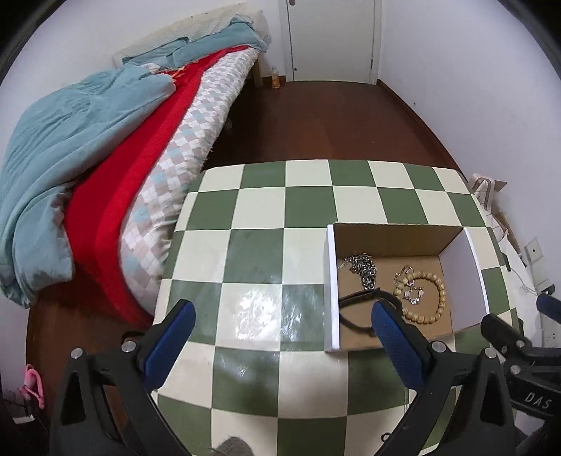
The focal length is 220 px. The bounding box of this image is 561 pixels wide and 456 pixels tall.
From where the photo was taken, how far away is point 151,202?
321 mm

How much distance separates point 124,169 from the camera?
1.090 ft

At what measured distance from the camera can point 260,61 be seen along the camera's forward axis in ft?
4.820

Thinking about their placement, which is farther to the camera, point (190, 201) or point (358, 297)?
point (190, 201)

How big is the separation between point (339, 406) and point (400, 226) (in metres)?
0.199

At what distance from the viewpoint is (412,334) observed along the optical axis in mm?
71

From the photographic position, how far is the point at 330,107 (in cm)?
131.8

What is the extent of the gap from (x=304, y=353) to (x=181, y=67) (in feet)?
5.509

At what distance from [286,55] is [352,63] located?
0.627 m

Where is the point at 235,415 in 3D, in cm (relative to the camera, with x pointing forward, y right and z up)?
(16.8, -5.1, -19.0)

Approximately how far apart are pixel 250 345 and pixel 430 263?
249 mm

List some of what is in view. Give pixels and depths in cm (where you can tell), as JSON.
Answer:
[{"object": "heavy silver chain", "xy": [365, 267]}, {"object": "black wristband", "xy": [354, 298], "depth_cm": 21.4}, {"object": "open cardboard box", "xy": [331, 281], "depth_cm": 17.3}, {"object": "bed", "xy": [105, 147]}, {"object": "wooden bead bracelet", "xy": [440, 291]}]

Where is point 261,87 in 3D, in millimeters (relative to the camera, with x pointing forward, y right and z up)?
(1642, -192, 1404)

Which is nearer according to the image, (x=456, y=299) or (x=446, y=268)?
(x=456, y=299)

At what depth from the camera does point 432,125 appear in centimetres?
99.0

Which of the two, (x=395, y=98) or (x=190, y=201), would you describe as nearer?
(x=190, y=201)

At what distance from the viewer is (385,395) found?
0.544 ft

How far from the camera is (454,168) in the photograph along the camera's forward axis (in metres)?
0.866
